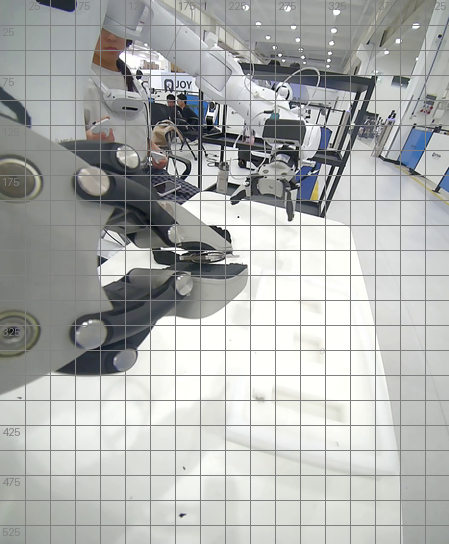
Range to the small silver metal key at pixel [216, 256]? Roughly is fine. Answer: roughly 0.1 m
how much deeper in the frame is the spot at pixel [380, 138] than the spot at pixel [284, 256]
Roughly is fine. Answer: roughly 4.1 m
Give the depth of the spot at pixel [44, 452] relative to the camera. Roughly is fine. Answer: roughly 0.2 m
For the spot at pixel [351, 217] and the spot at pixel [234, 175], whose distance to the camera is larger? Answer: the spot at pixel [234, 175]
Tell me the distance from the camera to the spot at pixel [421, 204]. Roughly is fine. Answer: roughly 2.8 m
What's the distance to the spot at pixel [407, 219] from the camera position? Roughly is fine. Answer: roughly 2.3 m
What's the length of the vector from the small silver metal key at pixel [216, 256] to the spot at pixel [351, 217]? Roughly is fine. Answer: roughly 2.5 m
